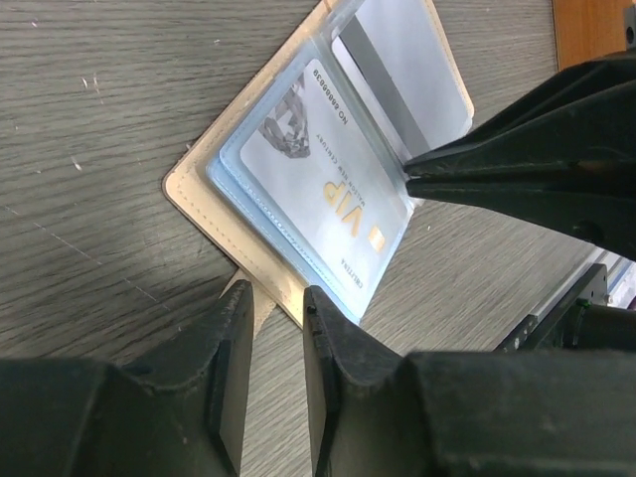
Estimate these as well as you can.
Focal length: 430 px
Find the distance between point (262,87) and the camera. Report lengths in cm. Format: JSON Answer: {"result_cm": 15.0}
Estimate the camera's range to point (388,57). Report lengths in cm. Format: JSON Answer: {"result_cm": 19.0}
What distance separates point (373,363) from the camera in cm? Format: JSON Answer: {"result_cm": 7.8}
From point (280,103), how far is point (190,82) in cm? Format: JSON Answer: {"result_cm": 3.2}
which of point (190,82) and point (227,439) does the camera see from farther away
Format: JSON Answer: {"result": "point (190,82)"}
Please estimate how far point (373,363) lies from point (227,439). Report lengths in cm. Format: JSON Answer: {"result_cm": 3.1}
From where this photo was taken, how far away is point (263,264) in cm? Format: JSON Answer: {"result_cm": 15.2}
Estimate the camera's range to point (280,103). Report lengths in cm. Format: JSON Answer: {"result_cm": 14.9}
